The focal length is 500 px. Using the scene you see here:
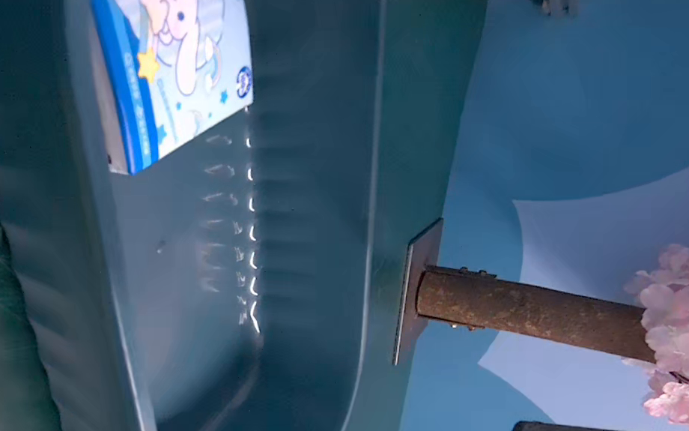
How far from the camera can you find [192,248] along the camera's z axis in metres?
0.22

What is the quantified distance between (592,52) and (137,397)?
778 millimetres

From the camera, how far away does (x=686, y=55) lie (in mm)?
745

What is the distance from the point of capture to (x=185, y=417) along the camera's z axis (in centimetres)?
23.6

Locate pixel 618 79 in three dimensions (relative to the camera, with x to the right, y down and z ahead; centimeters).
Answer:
(31.9, -14.7, 76.5)

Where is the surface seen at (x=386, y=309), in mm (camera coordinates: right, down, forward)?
(39, 98, 570)

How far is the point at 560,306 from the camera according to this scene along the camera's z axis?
2.068 feet

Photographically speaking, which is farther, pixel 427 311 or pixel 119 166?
pixel 427 311

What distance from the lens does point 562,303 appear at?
63.1 centimetres

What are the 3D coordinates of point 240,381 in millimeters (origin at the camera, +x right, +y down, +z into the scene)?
(-61, 91, 282)

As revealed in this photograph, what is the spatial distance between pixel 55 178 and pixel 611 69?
2.551 feet

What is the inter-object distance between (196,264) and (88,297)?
116mm

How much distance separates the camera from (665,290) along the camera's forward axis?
57.6 cm

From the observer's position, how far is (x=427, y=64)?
0.56m

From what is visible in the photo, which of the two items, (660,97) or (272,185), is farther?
(660,97)

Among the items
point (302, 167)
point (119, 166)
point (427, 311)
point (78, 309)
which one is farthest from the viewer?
point (427, 311)

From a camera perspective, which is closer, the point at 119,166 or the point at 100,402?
the point at 100,402

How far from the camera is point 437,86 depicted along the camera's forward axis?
61.2cm

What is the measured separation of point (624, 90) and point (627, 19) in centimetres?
8.0

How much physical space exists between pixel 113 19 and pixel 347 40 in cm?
11.4

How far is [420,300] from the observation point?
679 millimetres

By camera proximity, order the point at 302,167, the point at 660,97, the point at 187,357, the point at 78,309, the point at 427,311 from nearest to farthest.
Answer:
the point at 78,309 < the point at 187,357 < the point at 302,167 < the point at 427,311 < the point at 660,97

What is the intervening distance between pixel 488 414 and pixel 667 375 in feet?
0.83
